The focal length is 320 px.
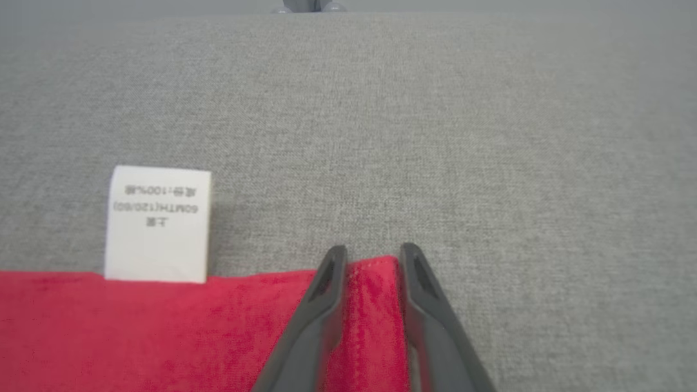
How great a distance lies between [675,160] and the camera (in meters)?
0.116

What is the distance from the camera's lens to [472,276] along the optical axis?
91mm

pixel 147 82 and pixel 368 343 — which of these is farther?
pixel 147 82

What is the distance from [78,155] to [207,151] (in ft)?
0.177

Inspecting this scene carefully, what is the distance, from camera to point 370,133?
0.131 meters

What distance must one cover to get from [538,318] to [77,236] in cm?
14.8

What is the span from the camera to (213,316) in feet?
0.285

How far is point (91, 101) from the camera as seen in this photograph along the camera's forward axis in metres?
0.160

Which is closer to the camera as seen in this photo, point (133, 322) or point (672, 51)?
point (133, 322)

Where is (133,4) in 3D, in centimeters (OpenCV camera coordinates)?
(-31.3, -27.7, 49.7)

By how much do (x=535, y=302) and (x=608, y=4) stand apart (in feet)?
1.769

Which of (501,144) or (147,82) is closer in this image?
(501,144)

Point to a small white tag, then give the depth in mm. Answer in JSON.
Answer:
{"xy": [157, 224], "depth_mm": 89}

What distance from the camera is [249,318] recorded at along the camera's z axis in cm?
8.6

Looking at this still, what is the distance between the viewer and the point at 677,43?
0.173 meters

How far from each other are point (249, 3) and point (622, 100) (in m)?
0.493

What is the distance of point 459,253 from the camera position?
3.77 inches

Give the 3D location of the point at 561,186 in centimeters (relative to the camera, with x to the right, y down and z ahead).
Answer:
(7.7, -0.4, 11.0)
